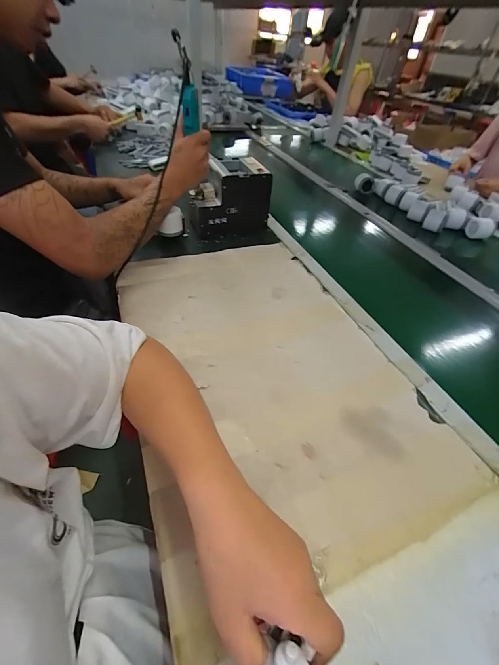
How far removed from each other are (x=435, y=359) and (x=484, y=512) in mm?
627

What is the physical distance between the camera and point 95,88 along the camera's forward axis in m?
2.04

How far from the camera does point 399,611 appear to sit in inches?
11.02

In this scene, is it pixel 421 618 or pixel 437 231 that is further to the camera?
pixel 437 231

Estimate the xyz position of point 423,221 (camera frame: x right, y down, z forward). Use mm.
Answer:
(533, -341, 929)

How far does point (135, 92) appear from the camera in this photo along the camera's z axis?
1.64m

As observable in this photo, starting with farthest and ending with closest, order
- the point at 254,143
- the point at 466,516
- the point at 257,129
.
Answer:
the point at 257,129
the point at 254,143
the point at 466,516

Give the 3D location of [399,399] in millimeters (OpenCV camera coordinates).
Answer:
(226, 100, 457)

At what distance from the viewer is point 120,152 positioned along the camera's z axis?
1222mm

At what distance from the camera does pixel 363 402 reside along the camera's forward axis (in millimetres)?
448

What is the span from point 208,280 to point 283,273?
16.7 centimetres

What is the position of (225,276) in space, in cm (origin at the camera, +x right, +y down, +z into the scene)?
(-5.2, -12.1, 65.5)

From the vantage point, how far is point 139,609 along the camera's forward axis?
1.001 feet

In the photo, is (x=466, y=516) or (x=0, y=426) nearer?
(x=0, y=426)

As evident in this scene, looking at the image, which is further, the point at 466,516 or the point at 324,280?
the point at 324,280

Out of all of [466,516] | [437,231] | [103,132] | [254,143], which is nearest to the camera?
[466,516]

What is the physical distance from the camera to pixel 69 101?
4.391 feet

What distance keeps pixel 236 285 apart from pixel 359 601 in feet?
1.68

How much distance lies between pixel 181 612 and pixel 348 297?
1.806 ft

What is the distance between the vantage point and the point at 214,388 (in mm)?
441

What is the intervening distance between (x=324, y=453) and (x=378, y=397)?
0.13 m

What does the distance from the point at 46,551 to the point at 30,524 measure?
25 millimetres

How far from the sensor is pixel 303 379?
47.1 cm
